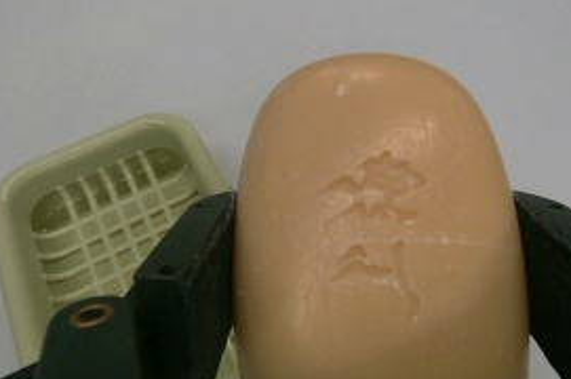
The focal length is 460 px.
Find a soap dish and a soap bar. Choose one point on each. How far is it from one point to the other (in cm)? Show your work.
Soap dish: pixel (87, 205), depth: about 19.2 cm
Soap bar: pixel (382, 327), depth: about 7.3 cm
Gap in the image plane: about 11.1 cm
Depth gap = 19.2 - 7.3 = 11.9 cm
Distance = sqrt(gap in the image plane^2 + depth gap^2) = sqrt(11.1^2 + 11.9^2) = 16.3 cm
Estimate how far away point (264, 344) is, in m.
0.077
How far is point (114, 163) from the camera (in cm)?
19.5
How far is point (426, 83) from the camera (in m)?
0.091
